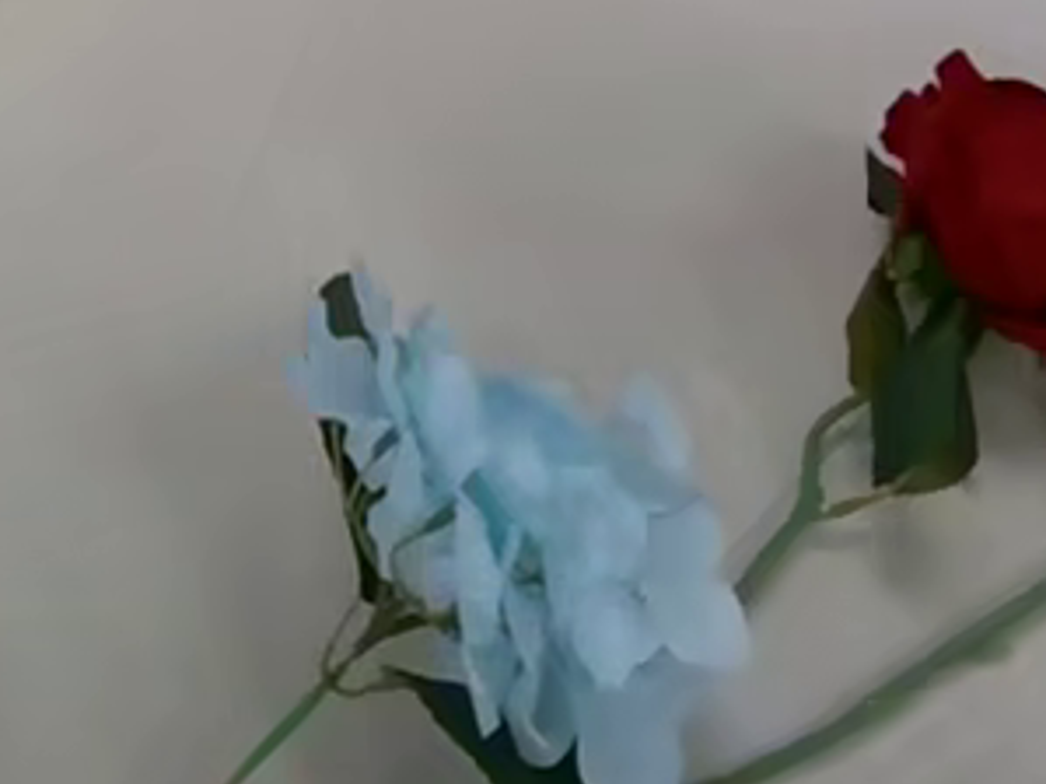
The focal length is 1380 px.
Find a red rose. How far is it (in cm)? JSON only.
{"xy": [1026, 208], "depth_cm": 38.5}
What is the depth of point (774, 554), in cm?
40.9
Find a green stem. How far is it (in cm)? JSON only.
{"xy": [313, 698], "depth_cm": 42.7}
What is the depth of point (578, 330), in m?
0.471
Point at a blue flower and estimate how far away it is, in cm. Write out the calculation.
Pixel: (564, 575)
Endpoints: (419, 605), (689, 482)
Size in pixels = sqrt((689 - 419)^2 + (605 - 482)^2) = 297 px
Actual size ≈ 7.3 cm
Depth = focal length * actual size / size in pixels = 1380 * 7.3 / 297 = 33.9 cm
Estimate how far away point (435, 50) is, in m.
0.557
